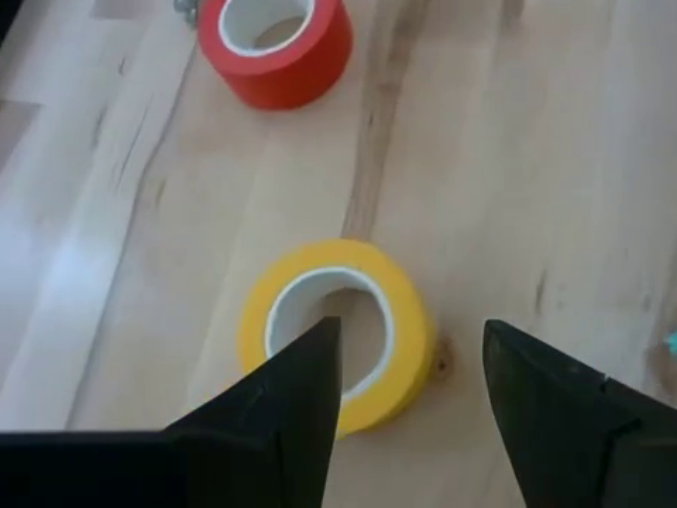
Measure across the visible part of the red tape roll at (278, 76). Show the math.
Real size ≈ 6.8 cm
Opposite edges: (205, 55), (349, 55)
Apparent size = 349 - 205 = 144 px
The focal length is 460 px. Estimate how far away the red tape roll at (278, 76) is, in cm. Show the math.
Depth = focal length * real size / apparent size = 460 * 6.8 / 144 = 21.7 cm
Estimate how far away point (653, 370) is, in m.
0.159
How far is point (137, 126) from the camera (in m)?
0.246
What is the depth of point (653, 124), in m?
0.184
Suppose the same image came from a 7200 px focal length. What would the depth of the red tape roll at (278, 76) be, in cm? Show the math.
Depth = focal length * real size / apparent size = 7200 * 6.8 / 144 = 340.0 cm
